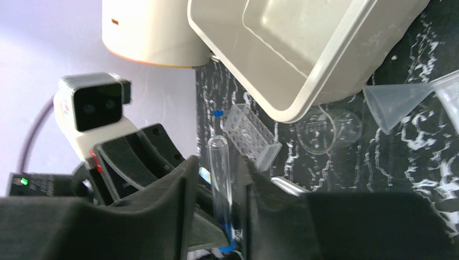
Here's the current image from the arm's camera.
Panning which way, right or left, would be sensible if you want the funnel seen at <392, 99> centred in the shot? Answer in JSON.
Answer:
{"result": "right"}
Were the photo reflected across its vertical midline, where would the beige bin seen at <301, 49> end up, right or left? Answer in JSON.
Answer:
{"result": "left"}
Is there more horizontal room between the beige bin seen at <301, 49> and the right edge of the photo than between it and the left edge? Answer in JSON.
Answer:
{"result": "no"}
